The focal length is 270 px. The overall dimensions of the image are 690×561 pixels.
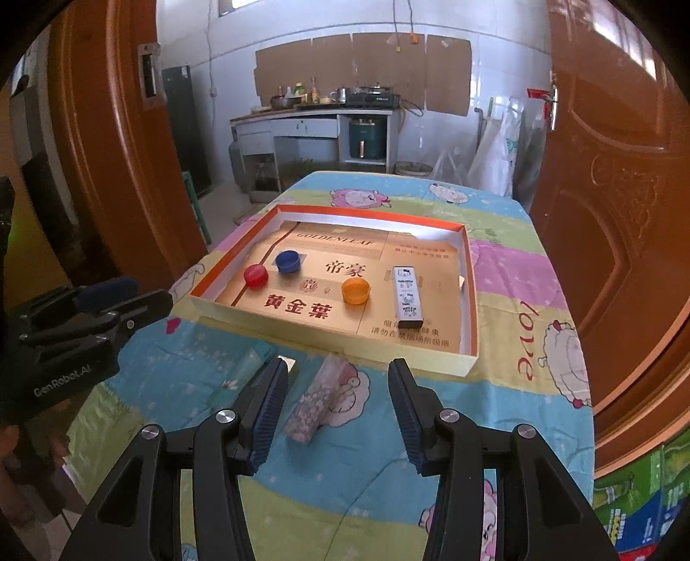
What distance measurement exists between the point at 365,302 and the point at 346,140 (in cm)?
167.0

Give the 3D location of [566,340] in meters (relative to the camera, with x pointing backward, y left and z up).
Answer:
(-0.229, -0.270, -0.053)

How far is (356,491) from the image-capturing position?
0.504ft

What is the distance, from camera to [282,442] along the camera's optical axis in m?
0.18

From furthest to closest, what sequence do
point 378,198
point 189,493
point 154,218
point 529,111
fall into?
point 529,111 > point 378,198 > point 154,218 > point 189,493

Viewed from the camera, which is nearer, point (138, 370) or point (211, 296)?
point (138, 370)

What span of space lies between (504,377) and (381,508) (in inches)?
6.33

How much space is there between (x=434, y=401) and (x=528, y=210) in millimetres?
1581

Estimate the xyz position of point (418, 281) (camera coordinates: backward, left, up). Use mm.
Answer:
(-303, -92, 17)

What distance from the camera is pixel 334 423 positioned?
0.19 metres

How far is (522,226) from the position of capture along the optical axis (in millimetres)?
421

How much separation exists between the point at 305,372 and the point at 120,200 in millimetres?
298

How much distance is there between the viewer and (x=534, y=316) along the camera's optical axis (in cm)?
26.0

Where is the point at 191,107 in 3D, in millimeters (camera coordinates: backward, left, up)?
(-1891, 1522, 1922)

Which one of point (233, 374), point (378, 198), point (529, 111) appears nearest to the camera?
point (233, 374)

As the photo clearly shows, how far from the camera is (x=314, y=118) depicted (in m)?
1.45

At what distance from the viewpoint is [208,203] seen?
7.317ft

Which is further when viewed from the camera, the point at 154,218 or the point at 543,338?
the point at 154,218

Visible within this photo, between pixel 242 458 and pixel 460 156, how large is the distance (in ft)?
6.94

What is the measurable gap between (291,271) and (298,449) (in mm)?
206

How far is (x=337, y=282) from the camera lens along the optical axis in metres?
0.31

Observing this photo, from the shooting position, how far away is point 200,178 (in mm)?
2372

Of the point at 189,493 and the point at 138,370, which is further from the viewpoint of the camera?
the point at 138,370
